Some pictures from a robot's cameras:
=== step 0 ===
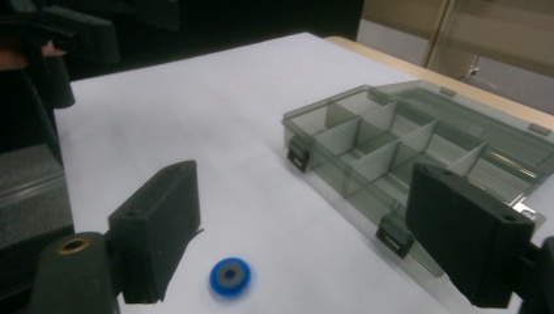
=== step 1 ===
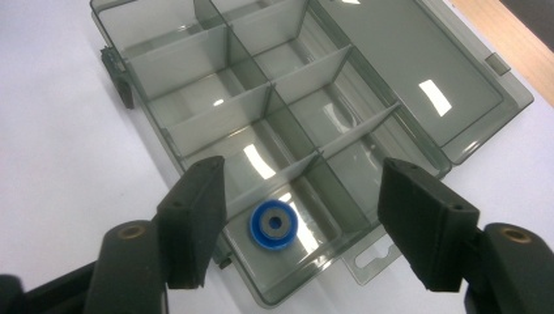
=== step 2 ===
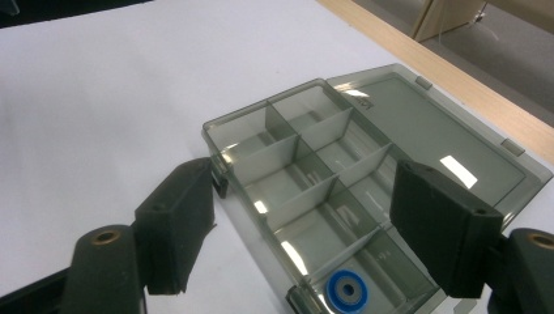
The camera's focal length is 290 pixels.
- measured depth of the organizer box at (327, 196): 23.8 cm
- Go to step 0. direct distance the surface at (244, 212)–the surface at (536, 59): 154.9 cm
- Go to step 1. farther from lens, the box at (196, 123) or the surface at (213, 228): The box at (196, 123)
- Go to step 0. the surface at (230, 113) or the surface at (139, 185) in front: The surface at (139, 185)
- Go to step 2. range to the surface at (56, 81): 31.2 cm
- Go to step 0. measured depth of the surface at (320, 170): 27.3 cm
